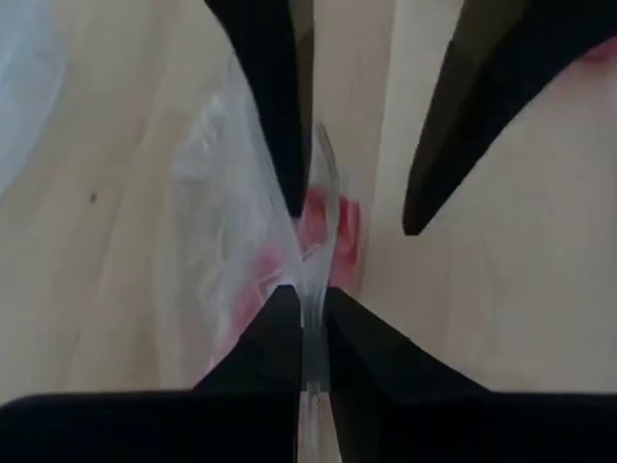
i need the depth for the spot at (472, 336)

The camera sees the spot at (472, 336) at a depth of 205 millimeters.

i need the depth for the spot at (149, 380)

The camera sees the spot at (149, 380) at a depth of 186 millimeters.

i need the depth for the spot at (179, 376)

The camera sees the spot at (179, 376) at a depth of 188 millimeters.

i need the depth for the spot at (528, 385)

The camera sees the spot at (528, 385) at a depth of 200 millimeters.

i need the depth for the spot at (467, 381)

The camera sees the spot at (467, 381) at a depth of 63 millimeters.

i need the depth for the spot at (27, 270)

The camera sees the spot at (27, 270) at a depth of 196 millimeters.

